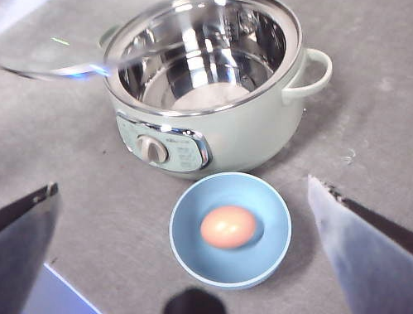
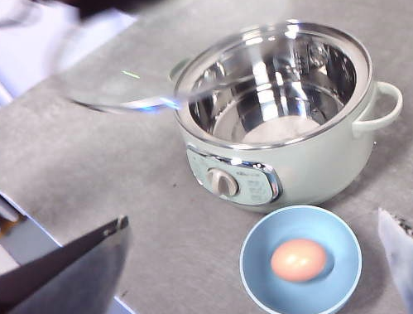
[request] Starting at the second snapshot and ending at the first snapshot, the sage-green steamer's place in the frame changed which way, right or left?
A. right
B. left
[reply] B.
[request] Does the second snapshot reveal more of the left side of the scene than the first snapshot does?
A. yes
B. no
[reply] A.
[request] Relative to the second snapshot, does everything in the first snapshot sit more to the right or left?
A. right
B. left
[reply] B.
